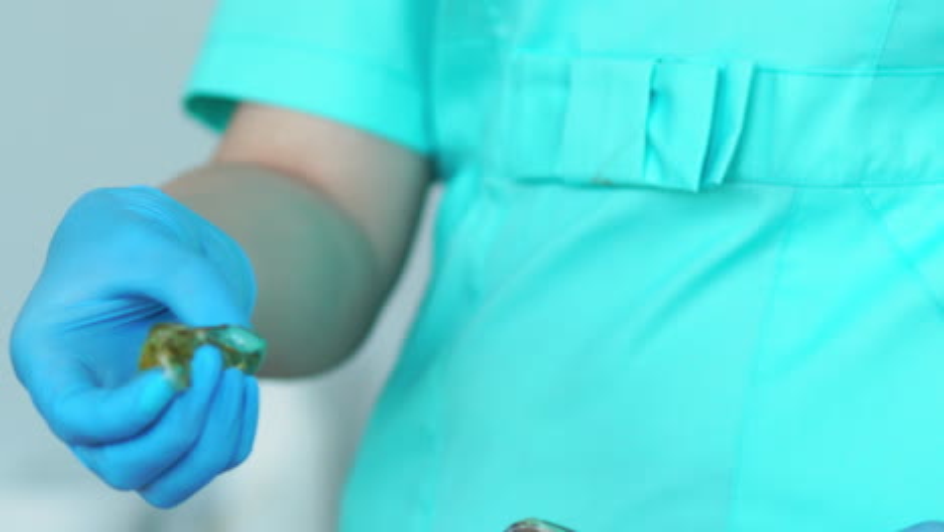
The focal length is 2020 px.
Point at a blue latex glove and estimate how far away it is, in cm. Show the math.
Location: (111, 329)
Opposite edges: (111, 192), (164, 506)
Size in pixels = √((164 − 111)² + (506 − 192)²) = 318 px
Physical size ≈ 11.5 cm
Distance from the camera = focal length × physical size / size in pixels = 2020 × 11.5 / 318 = 73.1 cm
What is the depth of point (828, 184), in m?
0.790
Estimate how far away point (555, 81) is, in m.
0.843
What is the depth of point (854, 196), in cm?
78.8
